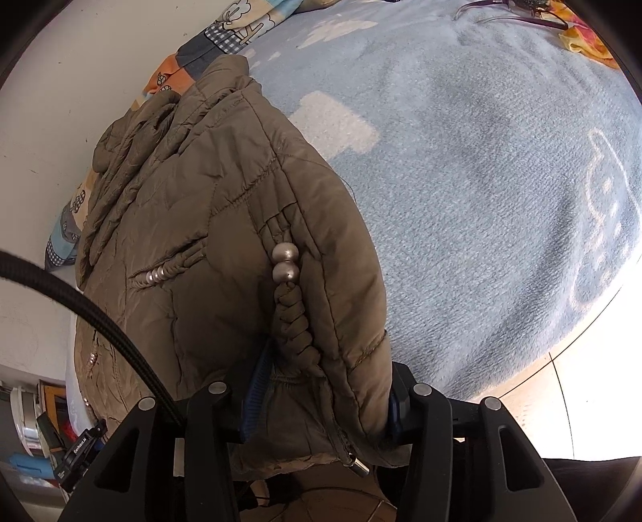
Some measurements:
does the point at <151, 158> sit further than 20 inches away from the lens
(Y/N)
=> N
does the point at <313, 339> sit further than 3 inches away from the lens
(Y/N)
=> Y
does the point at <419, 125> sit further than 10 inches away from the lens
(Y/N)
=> N
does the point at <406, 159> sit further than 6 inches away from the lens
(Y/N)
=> N
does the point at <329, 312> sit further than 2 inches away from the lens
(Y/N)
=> Y
